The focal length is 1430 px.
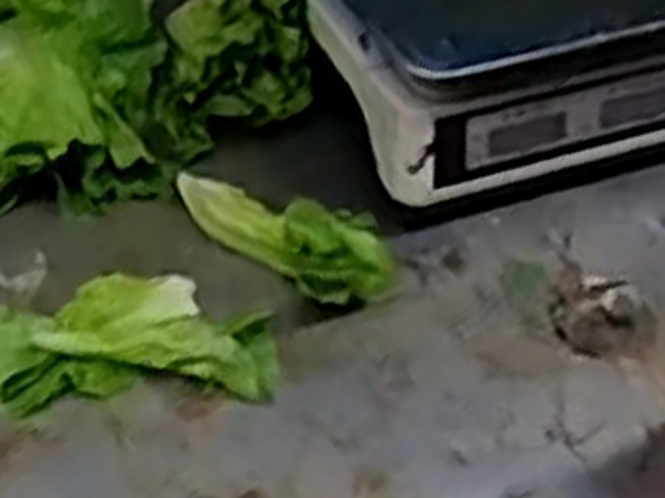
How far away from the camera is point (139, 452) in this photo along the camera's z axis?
70.9 centimetres

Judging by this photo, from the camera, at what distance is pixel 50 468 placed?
2.290 feet

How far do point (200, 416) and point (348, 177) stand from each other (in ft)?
0.667

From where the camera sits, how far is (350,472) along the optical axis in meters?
0.714

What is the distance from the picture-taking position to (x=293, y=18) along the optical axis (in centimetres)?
87.1

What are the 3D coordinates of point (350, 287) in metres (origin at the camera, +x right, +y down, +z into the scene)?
(0.010, 0.021, 0.781)

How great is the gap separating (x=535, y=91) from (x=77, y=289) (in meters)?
0.286

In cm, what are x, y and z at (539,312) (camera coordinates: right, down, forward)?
(11.6, 3.6, 81.1)

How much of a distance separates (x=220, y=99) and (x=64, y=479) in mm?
273

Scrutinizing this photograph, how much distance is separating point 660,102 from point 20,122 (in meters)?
0.384

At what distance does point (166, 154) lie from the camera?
0.851 m

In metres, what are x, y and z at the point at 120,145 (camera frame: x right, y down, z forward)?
(-0.124, -0.061, 0.836)

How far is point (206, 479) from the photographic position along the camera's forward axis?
0.700 meters

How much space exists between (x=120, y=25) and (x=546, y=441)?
0.389 metres

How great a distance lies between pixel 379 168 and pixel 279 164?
79 mm

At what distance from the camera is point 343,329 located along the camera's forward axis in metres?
0.785

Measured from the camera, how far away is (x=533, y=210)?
857mm

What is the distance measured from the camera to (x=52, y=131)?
816mm
